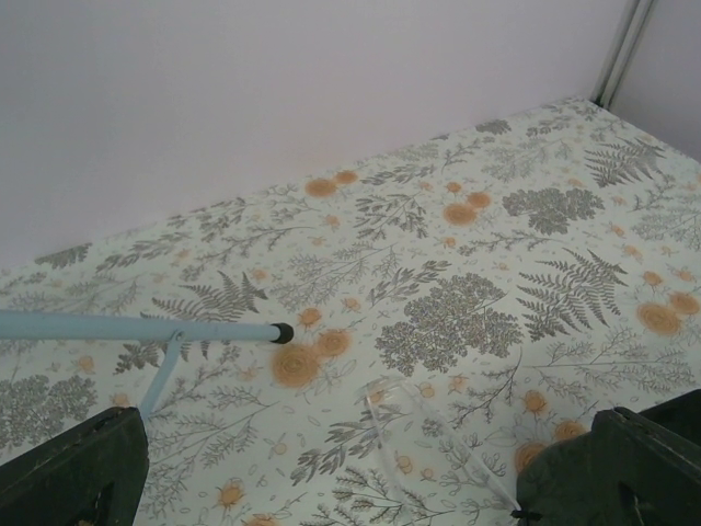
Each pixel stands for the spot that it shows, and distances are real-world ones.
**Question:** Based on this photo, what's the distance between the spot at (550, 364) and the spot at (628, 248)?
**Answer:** Roughly 20.5 centimetres

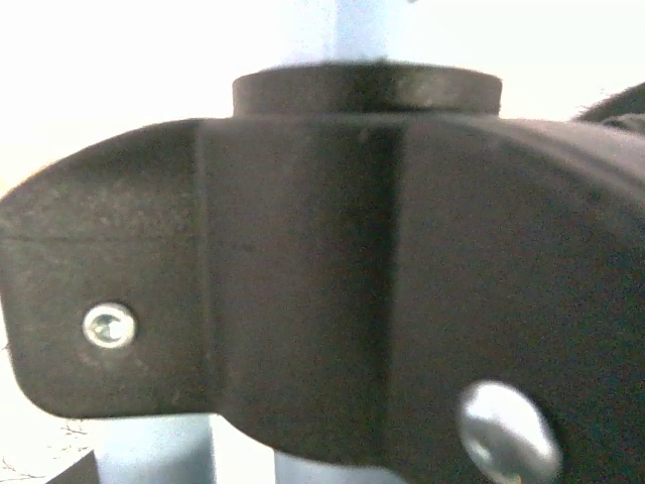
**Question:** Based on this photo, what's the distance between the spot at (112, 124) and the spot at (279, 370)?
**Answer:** Roughly 22.5 centimetres

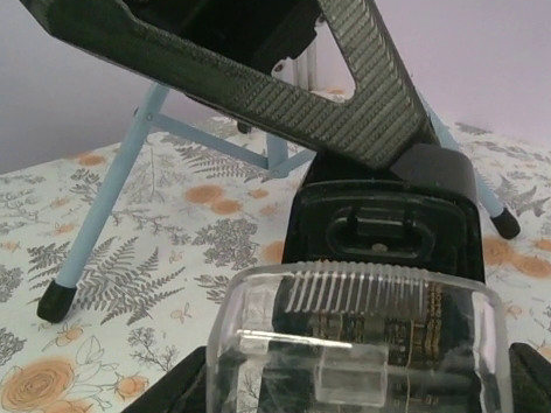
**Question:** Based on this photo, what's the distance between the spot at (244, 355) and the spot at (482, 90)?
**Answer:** Roughly 66.2 centimetres

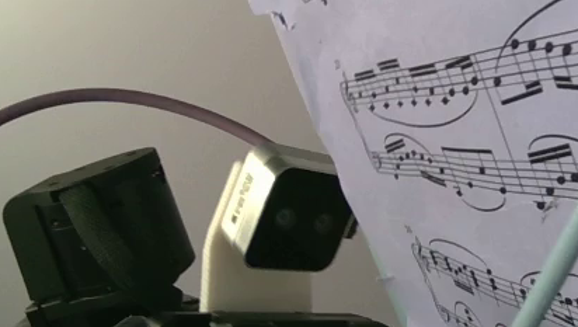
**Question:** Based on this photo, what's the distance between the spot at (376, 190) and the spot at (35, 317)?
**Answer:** Roughly 19.8 centimetres

